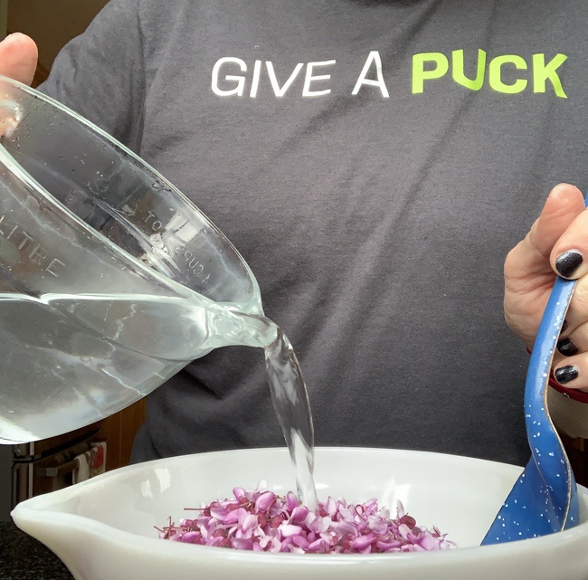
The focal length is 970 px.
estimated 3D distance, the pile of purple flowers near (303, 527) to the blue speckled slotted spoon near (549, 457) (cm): 13
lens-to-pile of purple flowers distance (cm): 50
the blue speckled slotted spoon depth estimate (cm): 49
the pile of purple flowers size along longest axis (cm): 15
